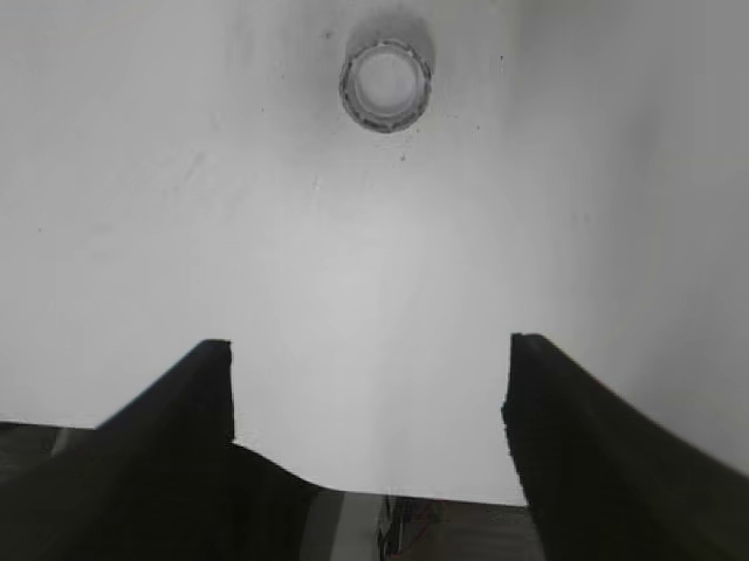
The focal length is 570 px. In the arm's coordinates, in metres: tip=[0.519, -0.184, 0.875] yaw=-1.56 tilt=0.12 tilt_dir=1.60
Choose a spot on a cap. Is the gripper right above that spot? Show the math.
Cap: pixel (385, 85)
Spot straight below the gripper: (400, 215)
Gap right in the image ≈ -0.006 m
Gap up in the image ≈ 0.046 m
Image right, in the arm's axes = (cos(yaw), sin(yaw)) = (cos(-1.56), sin(-1.56)) = (0.011, -1.000)
Image up, in the arm's axes = (-sin(yaw), cos(yaw)) = (1.000, 0.011)
Move = gap right × image right + gap up × image up = -0.006 × (0.011, -1.000) + 0.046 × (1.000, 0.011) = (0.046, 0.007) m
Target = tip + move = (0.519, -0.184) + (0.046, 0.007) = (0.565, -0.177) m
Distance to move = √(0.046² + 0.007²) = 0.047 m
Lined up (within 0.02 m)? 0.047 ≥ 0.02, so no
